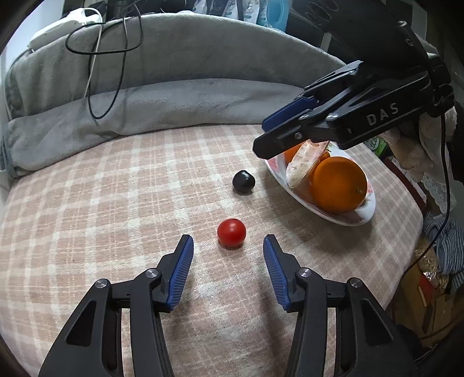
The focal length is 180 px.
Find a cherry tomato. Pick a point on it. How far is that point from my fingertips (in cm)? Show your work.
Where the fingertips would meet: pixel (228, 239), depth ≈ 13.1 cm
Cherry tomato: pixel (231, 230), depth ≈ 14.4 cm
Forward = object depth − fingertip depth = 14.4 − 13.1 = 1.3 cm
Right of the fingertips ≈ 0.2 cm
Down from the fingertips ≈ -0.4 cm
Total distance = √(forward² + right² + down²) = √(1.3² + 0.2² + (-0.4)²) = 1.4 cm
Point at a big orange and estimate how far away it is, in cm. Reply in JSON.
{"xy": [339, 182], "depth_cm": 14.7}
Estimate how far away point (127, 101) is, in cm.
20.9
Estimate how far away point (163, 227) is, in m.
0.156
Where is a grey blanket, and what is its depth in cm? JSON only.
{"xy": [197, 68], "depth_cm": 25.3}
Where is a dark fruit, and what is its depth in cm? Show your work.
Location: (244, 182)
Edges: (235, 174), (251, 190)
Apparent size = √((251 − 235)² + (190 − 174)²) = 23 px
Actual size ≈ 2.4 cm
Depth = focal length × actual size / apparent size = 180 × 2.4 / 23 = 18.8 cm
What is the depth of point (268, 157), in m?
0.134
